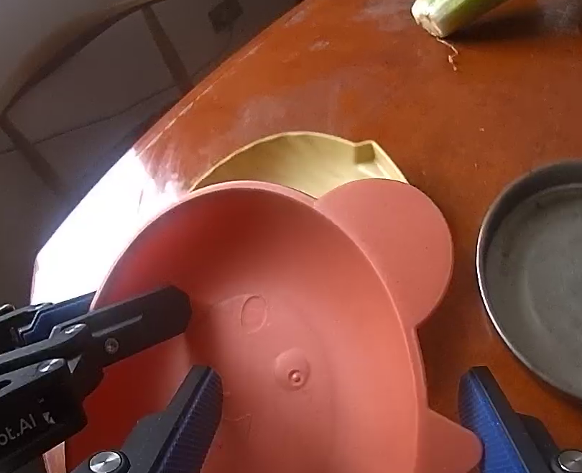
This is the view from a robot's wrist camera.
1. Camera distance of the surface at (x=414, y=164)? No need to be exact.
Roughly 26 cm from the viewpoint.
2. Camera distance of the surface at (x=279, y=243)? No need to be exact.
Roughly 14 cm from the viewpoint.
3. Camera distance of the surface at (x=410, y=103)? No need to be exact.
Roughly 30 cm from the viewpoint.
4. Camera distance of the surface at (x=28, y=418)? No need to be exact.
Roughly 8 cm from the viewpoint.
5. Camera distance of the surface at (x=521, y=29)? No need to be exact.
Roughly 32 cm from the viewpoint.
6. Camera distance of the surface at (x=59, y=130)? No need to be exact.
Roughly 88 cm from the viewpoint.
7. Can you tell how far the surface at (x=187, y=381) is from the camera? No need to be exact.
Depth: 11 cm.
8. From the surface at (x=28, y=418), how far is the surface at (x=187, y=381)? No need to be exact.
They're about 4 cm apart.
